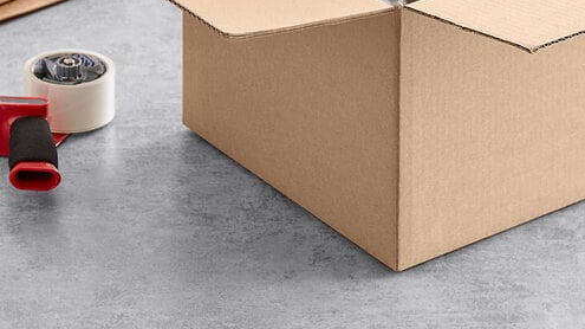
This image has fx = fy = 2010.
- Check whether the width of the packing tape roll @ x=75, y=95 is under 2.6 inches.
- No
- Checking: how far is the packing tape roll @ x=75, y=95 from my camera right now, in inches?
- 91.6 inches
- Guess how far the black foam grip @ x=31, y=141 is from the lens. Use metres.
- 2.222 metres
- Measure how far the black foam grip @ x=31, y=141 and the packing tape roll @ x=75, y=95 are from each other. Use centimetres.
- 11.8 centimetres
